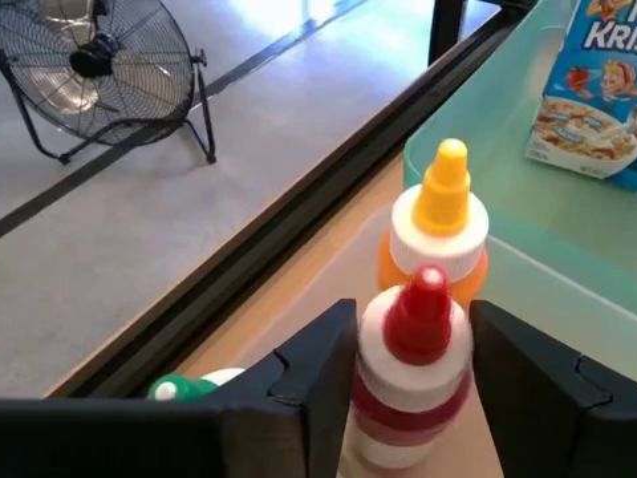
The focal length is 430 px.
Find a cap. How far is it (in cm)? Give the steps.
Position in the image: (439, 213)
Opposite edges: (422, 186), (468, 188)
Apparent size = √((468 − 422)² + (188 − 186)²) = 46 px
Physical size ≈ 1.1 cm
Depth = focal length × physical size / apparent size = 430 × 1.1 / 46 = 10.3 cm
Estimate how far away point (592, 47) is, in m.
0.202
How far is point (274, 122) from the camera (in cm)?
157.4
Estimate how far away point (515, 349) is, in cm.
7.8
